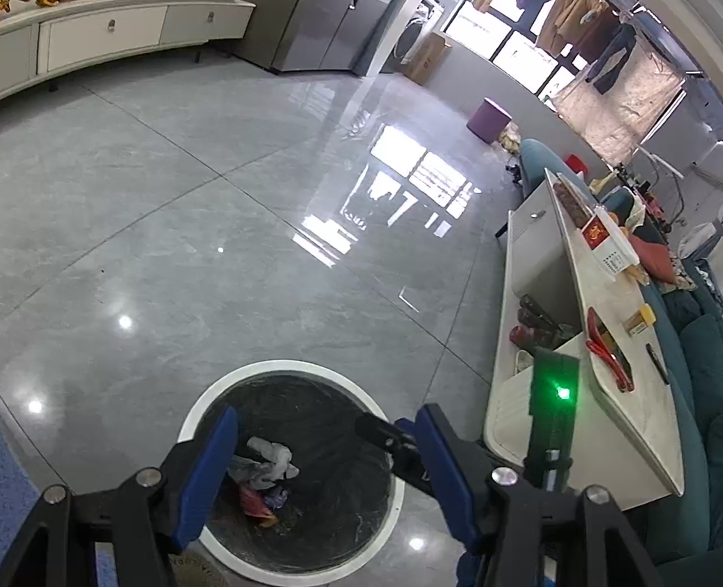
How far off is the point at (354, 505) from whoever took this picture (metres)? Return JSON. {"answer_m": 0.387}
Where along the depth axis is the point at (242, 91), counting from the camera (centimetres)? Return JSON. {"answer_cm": 134.7}
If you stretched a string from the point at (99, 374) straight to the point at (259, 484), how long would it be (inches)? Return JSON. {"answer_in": 13.9}
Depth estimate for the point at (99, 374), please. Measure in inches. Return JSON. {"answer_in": 18.6}
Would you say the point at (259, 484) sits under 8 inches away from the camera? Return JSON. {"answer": false}
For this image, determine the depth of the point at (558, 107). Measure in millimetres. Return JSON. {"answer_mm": 2951}
